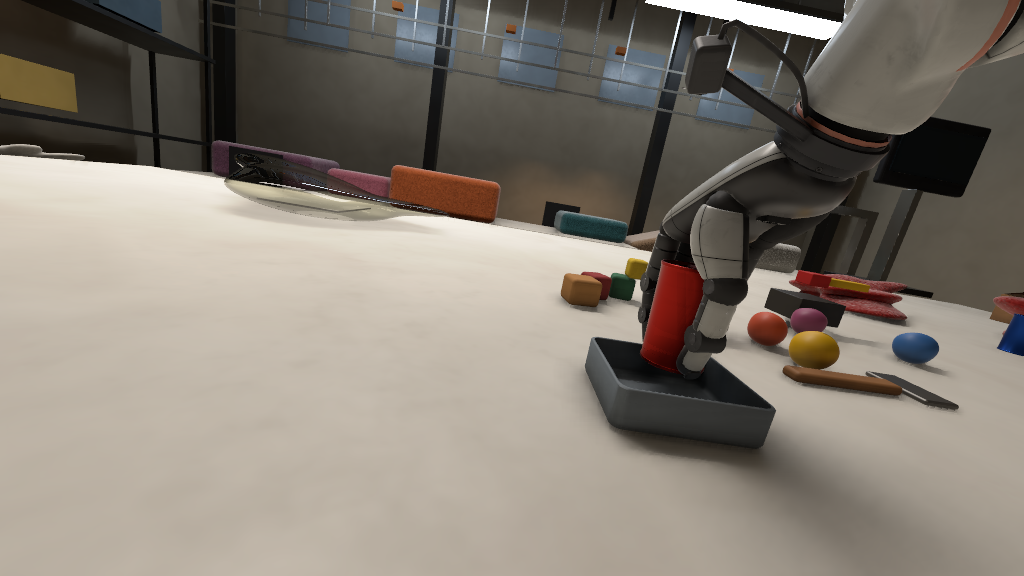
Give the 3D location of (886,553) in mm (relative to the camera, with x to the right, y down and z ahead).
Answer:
(236, 168, 239)

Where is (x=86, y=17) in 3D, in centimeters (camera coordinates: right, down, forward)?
(-366.7, -233.1, 326.6)

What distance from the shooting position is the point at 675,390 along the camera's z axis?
0.410 meters

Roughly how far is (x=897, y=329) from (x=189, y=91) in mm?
7206

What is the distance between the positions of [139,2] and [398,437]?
539.8cm

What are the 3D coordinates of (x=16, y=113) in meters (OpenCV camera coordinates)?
(-3.462, -1.219, 2.647)

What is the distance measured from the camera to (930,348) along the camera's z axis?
0.682 m

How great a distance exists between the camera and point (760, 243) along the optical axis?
363 millimetres

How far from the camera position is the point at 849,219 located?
579.3 centimetres

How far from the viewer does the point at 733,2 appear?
435.4cm

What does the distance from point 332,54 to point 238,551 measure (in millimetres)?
7195

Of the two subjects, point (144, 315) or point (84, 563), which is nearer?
point (84, 563)

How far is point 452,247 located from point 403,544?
95.5 cm

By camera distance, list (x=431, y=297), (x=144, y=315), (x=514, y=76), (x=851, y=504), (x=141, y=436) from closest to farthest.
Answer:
(x=141, y=436), (x=851, y=504), (x=144, y=315), (x=431, y=297), (x=514, y=76)

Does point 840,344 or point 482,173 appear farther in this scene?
point 482,173

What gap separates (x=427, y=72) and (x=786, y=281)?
229.94 inches

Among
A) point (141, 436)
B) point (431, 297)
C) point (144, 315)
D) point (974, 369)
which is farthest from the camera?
point (974, 369)

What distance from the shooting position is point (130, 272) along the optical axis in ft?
1.585

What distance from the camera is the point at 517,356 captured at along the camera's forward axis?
0.435m

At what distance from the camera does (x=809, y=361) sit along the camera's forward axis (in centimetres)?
55.7

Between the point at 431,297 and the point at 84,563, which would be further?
the point at 431,297

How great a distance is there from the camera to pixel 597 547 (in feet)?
0.681

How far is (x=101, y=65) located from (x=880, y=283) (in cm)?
656.1
